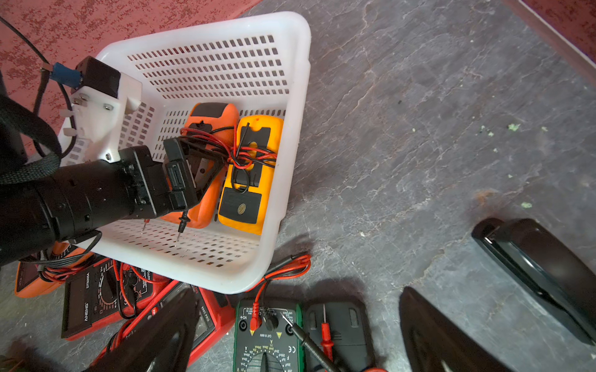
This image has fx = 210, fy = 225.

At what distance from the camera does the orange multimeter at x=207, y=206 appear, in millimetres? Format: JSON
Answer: {"value_mm": 261}
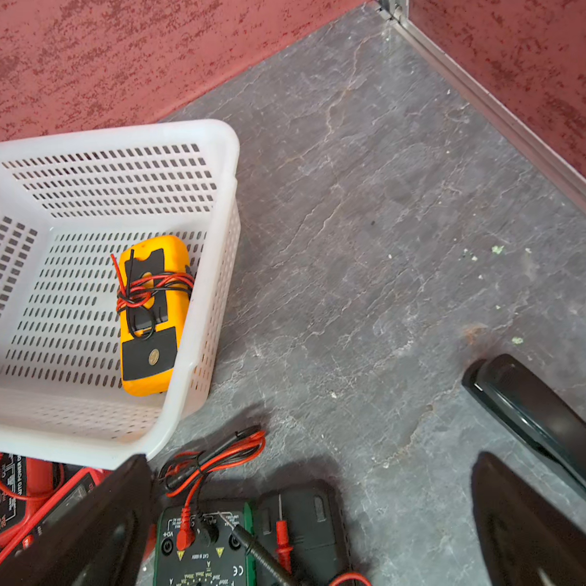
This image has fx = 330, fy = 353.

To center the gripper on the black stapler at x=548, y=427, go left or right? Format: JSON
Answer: {"value": "right"}
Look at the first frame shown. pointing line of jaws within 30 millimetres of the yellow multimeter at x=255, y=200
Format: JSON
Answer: {"value": false}
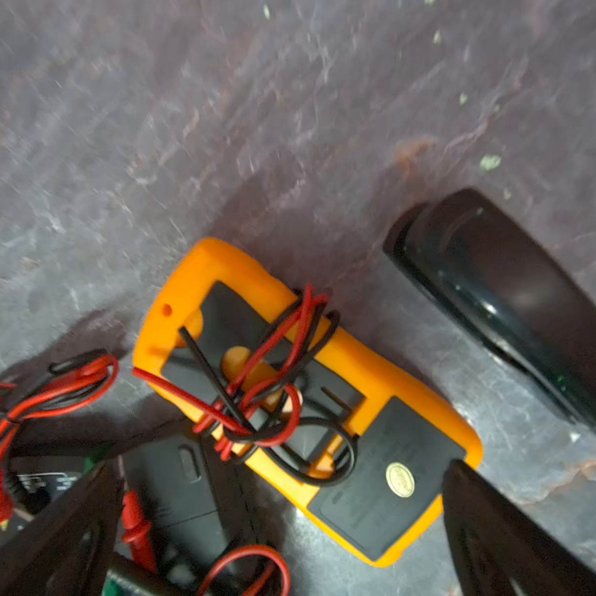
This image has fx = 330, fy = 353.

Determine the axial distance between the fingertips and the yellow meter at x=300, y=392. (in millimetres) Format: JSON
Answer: {"value_mm": 37}
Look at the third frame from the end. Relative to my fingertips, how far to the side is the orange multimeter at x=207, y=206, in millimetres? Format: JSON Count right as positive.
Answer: {"right_mm": -111}
